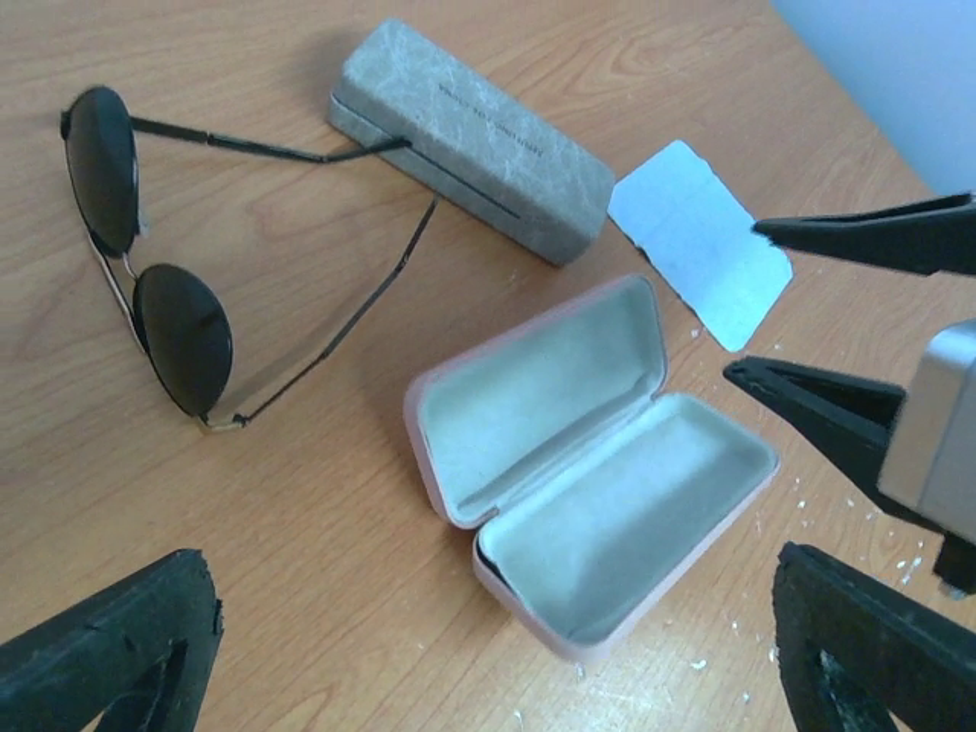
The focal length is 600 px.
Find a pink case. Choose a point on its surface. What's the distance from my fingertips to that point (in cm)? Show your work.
Where the fingertips would meet: pixel (491, 586), depth ≈ 9.5 cm
Pink case: pixel (595, 481), depth ≈ 28.6 cm
Ahead = object depth - fingertip depth = 28.6 - 9.5 = 19.1 cm
Right of the fingertips ≈ 5.2 cm
Down from the fingertips ≈ 1.9 cm
Total distance = sqrt(ahead^2 + right^2 + down^2) = sqrt(19.1^2 + 5.2^2 + 1.9^2) = 19.9 cm
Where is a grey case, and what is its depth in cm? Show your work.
Position in the image: (482, 151)
Opposite edges: (348, 61), (601, 229)
Apparent span = sqrt((601 - 348)^2 + (229 - 61)^2) = 304 px
Actual span ≈ 15.7 cm
Depth = focal length * actual span / apparent span = 600 * 15.7 / 304 = 31.0 cm
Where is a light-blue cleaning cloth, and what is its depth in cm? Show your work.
Position in the image: (673, 206)
Opposite edges: (639, 167), (766, 314)
Apparent span = sqrt((766 - 639)^2 + (314 - 167)^2) = 194 px
Actual span ≈ 14.0 cm
Depth = focal length * actual span / apparent span = 600 * 14.0 / 194 = 43.3 cm
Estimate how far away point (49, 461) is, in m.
0.206
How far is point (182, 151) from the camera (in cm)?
27.6
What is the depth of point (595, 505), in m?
0.275
